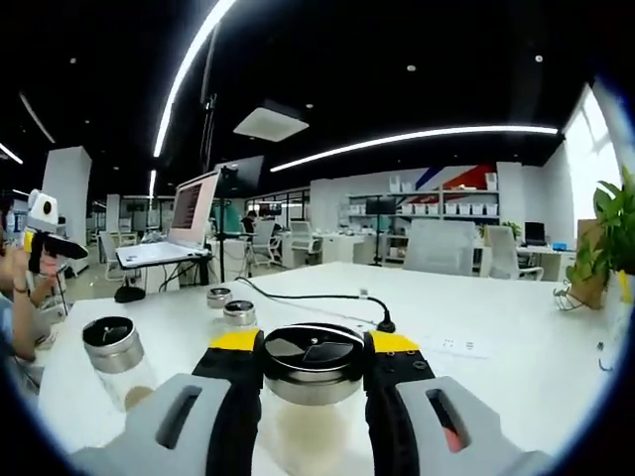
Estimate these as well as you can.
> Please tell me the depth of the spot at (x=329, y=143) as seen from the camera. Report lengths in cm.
402 centimetres.
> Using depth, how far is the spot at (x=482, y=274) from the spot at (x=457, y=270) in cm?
133 centimetres.
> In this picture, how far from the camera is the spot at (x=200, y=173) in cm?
67 centimetres.
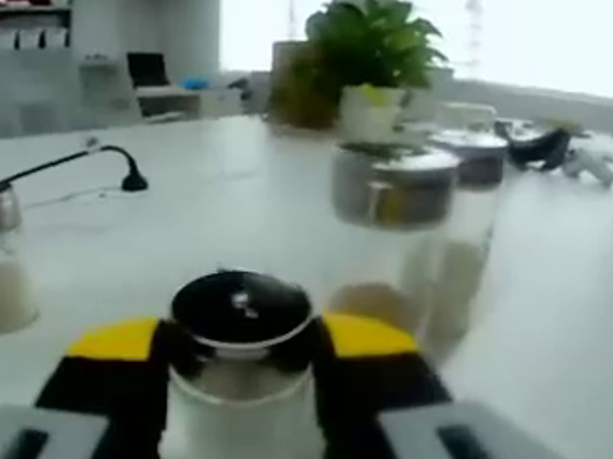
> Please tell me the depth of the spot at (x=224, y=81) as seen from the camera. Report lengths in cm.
407 centimetres.
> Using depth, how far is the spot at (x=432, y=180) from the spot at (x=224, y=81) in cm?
435 centimetres.
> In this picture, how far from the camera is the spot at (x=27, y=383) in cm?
16 centimetres.
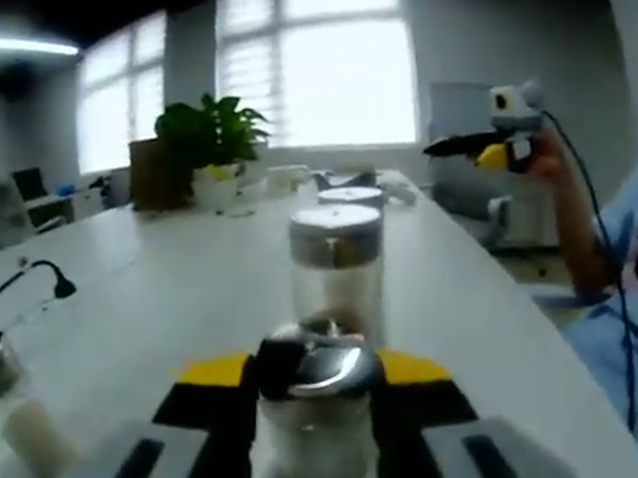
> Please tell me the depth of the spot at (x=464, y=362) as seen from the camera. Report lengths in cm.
21 centimetres.
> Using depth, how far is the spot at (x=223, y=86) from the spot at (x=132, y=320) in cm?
269 centimetres.
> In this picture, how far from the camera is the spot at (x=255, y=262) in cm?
45 centimetres.
